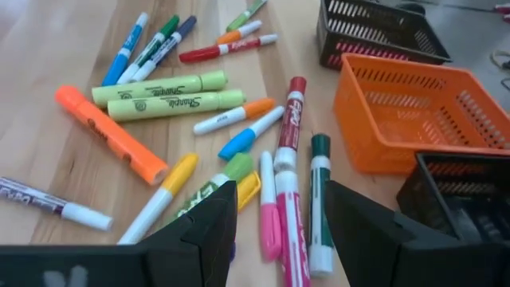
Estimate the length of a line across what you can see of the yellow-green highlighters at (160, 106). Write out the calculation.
True span ~ 11.9 cm
Edges: (107, 111), (245, 99)
Apparent span = sqrt((245 - 107)**2 + (111 - 99)**2) = 139 px
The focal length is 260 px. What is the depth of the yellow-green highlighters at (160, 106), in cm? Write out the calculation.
Distance = focal length * true span / apparent span = 260 * 11.9 / 139 = 22.3 cm
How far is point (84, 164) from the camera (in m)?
0.193
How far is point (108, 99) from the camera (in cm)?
21.9
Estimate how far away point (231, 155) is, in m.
0.213
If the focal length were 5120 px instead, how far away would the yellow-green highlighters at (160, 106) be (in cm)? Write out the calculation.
Distance = focal length * true span / apparent span = 5120 * 11.9 / 139 = 438.3 cm
